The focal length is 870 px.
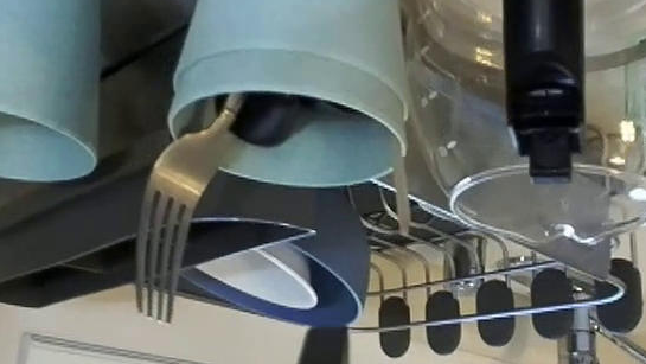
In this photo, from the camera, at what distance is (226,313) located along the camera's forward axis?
0.814m

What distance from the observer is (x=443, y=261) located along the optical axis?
0.757m

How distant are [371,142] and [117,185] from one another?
158mm

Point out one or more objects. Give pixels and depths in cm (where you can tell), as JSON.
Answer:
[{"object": "fork", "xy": [187, 183], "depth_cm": 34.8}, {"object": "glass jug", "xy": [564, 48]}]

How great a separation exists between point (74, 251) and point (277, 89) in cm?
22.6

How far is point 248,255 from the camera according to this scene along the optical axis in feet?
1.875

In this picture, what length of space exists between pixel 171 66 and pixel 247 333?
43.3cm

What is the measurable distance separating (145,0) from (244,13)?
0.230 m

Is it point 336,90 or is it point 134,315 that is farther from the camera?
point 134,315

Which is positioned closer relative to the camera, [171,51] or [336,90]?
[336,90]

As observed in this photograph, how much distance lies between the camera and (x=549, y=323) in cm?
67.7

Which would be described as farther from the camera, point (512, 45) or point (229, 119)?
point (229, 119)

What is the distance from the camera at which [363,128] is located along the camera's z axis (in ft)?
1.168

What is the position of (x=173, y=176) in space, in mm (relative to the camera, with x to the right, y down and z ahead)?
(-56, -2, 342)

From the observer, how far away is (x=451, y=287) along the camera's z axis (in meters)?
0.756

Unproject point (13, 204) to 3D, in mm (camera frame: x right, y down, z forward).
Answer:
(-186, 15, 555)

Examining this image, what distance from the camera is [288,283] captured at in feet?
1.900

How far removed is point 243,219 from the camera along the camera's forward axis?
0.393 meters
